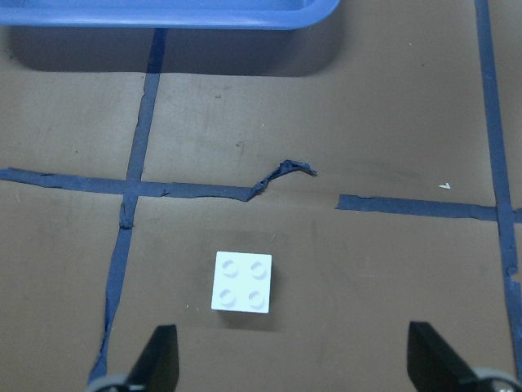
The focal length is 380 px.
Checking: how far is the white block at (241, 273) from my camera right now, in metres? about 0.212m
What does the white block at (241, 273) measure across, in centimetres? about 3.1cm
